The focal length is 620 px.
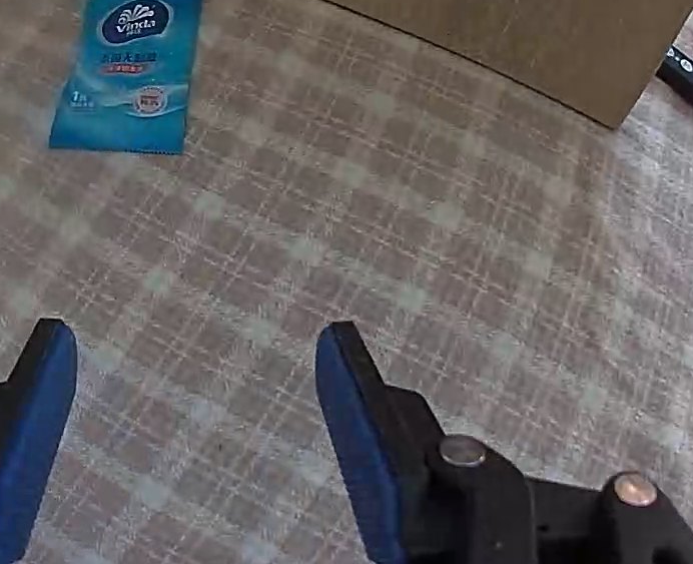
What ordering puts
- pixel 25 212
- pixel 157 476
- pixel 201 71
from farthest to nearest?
pixel 201 71 > pixel 25 212 > pixel 157 476

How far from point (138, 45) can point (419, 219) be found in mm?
159

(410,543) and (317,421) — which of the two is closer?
(410,543)

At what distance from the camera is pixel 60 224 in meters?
0.248

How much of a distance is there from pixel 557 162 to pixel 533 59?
5.0 centimetres

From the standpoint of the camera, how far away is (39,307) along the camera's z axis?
23.8 cm

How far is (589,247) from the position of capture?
0.271 metres

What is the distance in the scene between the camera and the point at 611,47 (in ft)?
0.827

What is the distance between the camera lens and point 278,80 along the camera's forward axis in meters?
0.279

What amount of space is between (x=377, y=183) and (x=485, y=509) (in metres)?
0.207

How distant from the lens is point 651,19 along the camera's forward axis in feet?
0.759

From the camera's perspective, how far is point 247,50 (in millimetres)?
282

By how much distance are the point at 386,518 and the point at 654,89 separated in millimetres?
307

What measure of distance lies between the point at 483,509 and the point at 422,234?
197mm

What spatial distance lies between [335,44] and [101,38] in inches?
4.68

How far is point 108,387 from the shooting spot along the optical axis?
0.765ft

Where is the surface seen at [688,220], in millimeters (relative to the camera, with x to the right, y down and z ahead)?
(178, -22, 281)

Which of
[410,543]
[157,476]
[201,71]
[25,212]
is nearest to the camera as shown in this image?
[410,543]

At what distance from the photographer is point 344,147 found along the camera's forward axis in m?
0.272

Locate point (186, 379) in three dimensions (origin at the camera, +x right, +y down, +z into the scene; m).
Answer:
(-0.062, 0.040, 0.238)

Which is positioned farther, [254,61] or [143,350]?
[254,61]

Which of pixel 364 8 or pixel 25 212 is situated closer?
pixel 25 212

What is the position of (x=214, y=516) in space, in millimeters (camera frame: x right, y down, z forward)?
(-46, 92, 225)
